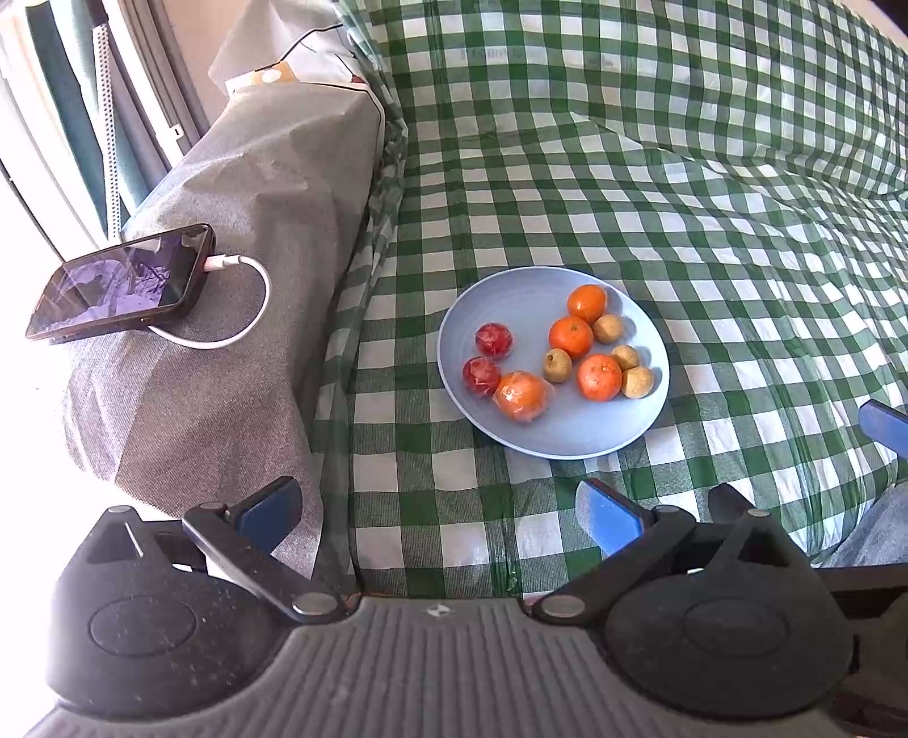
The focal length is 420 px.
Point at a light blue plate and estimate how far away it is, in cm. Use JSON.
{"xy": [521, 294], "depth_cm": 38.4}
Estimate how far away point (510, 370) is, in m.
0.347
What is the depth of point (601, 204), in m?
0.472
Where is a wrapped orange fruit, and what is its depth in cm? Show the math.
Position in the image: (521, 394)
Opposite edges: (498, 384), (546, 408)
Apparent size = sqrt((546 - 498)^2 + (408 - 384)^2) = 54 px
Physical size: about 4.1 cm
Depth = focal length * physical size / apparent size = 420 * 4.1 / 54 = 31.9 cm
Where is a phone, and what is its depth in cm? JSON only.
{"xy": [122, 282], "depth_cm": 20.6}
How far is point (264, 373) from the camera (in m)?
0.231
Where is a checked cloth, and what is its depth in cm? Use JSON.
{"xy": [682, 198], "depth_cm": 48.1}
